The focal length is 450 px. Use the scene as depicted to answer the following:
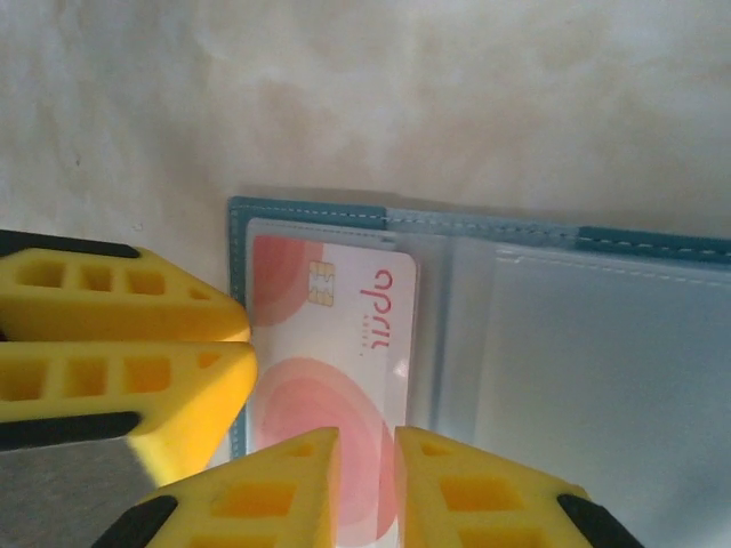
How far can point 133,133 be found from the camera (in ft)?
0.577

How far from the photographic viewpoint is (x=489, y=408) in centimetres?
9.8

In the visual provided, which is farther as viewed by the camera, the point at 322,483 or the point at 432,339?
the point at 432,339

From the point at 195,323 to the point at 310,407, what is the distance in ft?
0.131

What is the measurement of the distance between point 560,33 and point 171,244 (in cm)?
14.4

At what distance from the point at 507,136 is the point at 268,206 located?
0.238 ft

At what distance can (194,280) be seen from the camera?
5.14 inches

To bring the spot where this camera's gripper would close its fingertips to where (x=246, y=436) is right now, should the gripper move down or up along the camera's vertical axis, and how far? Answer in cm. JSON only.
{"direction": "down", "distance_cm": 2.0}

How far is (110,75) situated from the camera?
0.592ft

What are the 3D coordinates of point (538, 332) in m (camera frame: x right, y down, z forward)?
(0.035, 0.011, 0.090)

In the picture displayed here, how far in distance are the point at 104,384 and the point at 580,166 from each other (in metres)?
0.111

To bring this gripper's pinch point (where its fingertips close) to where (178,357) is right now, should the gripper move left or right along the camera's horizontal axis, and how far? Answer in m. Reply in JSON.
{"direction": "left", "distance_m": 0.045}

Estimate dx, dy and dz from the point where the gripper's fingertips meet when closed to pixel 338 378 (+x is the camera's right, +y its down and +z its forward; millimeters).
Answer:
(-8, -8, 28)

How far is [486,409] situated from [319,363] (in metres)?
0.048

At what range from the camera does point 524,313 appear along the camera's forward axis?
91mm

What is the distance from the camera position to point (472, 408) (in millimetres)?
101

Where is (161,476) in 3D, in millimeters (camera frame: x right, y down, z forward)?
(-45, 44, 98)

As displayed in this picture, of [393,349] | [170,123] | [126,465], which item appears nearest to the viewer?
[126,465]

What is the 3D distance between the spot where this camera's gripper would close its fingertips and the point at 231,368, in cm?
4.1

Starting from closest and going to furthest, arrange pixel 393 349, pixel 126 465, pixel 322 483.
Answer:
pixel 322 483, pixel 126 465, pixel 393 349

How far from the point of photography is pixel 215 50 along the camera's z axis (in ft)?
0.468

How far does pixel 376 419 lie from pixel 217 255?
8.0 cm

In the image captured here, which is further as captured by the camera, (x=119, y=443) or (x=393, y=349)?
(x=393, y=349)

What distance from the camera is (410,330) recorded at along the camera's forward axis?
0.108 metres

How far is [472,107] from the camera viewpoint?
9.7cm

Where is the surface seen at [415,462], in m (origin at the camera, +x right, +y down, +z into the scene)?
(0.008, 0.030, 0.073)
